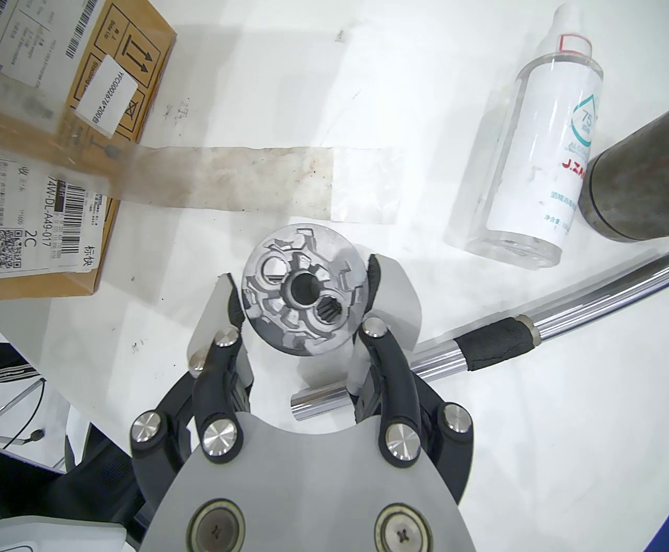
the spot at column 84, row 219 camera distance (mm) ... 184
the spot at column 114, row 54 depth beyond the notched metal disc near column 302, row 288 (mm) ... 52
the metal hub near column 293, row 262 to the notched metal disc near column 302, row 288 straight line (mm) ... 12
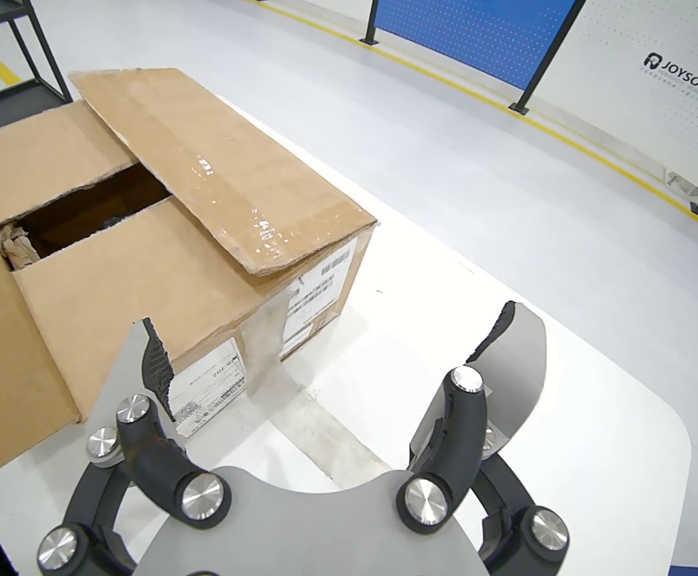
the spot at column 139, row 224 camera distance (mm) ... 209
the spot at column 322, row 51 depth beyond the box near column 145, row 232 (mm) ... 2232
the box near column 145, row 232 to the spot at column 196, row 310 straight line (mm) ... 76
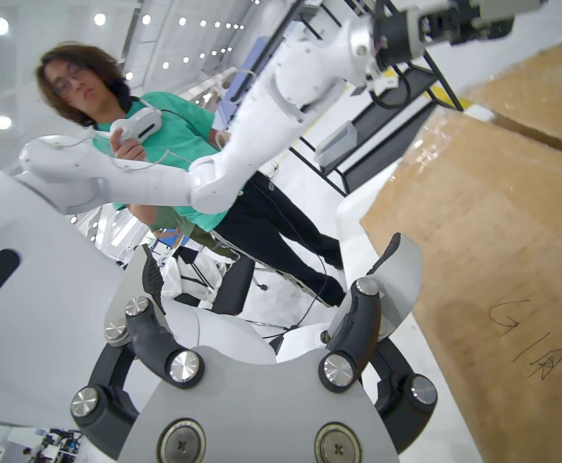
the spot at column 89, row 282 camera distance (mm) ... 277
the spot at column 318, row 329 depth beyond the spot at column 357, row 191 (mm) ... 266
the spot at column 425, row 371 to the spot at column 357, row 191 straight line (mm) ... 371
